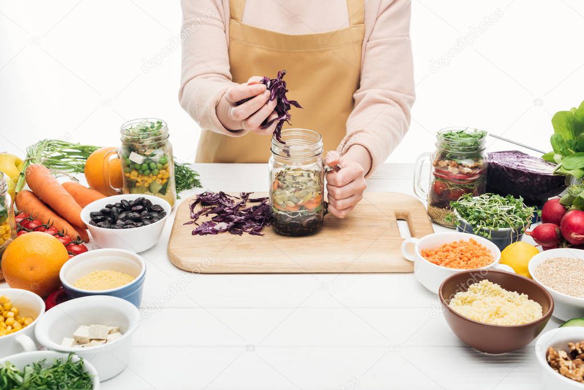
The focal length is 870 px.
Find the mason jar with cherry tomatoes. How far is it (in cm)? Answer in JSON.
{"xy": [454, 171], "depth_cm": 118.5}
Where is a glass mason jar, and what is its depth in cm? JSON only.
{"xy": [297, 182], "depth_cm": 115.4}
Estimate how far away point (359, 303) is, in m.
1.042
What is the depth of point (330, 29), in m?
1.407
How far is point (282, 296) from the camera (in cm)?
105.6
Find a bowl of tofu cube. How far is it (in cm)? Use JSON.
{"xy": [92, 332], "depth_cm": 92.5}
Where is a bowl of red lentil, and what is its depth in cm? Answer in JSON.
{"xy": [450, 256], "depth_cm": 106.0}
